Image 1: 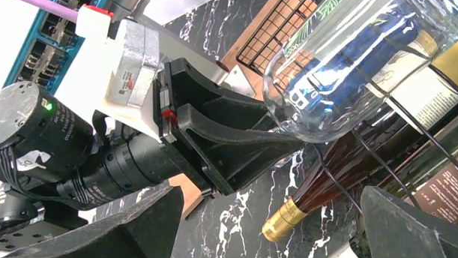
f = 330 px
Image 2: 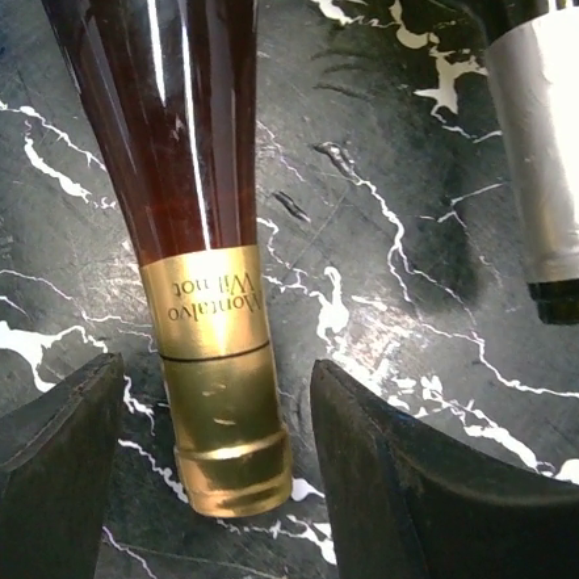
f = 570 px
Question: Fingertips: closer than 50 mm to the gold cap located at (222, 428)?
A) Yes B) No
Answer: A

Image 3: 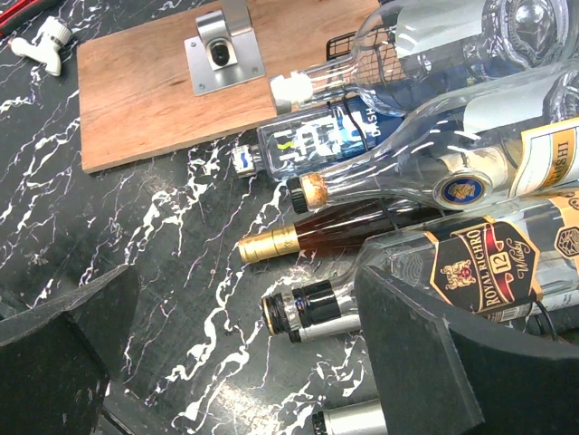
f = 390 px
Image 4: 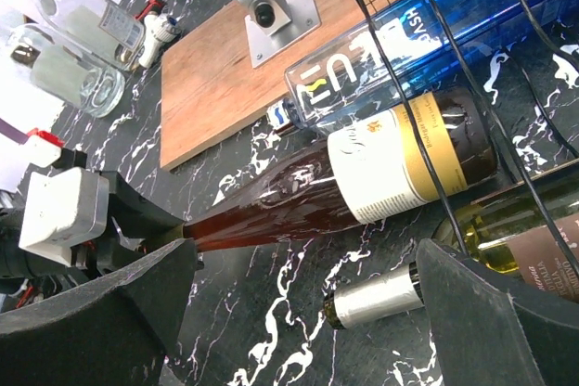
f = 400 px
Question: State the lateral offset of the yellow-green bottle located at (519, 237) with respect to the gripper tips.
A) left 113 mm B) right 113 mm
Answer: B

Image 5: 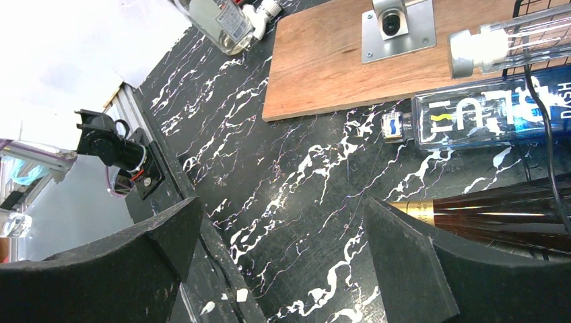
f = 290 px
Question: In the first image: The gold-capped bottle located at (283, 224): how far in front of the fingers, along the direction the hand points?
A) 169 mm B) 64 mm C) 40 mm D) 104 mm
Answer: D

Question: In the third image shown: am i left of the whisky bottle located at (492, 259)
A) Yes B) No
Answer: A

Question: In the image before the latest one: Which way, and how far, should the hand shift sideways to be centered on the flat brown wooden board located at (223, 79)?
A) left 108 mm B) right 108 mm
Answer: A

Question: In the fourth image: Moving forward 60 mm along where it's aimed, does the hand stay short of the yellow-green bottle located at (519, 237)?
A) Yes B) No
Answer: B

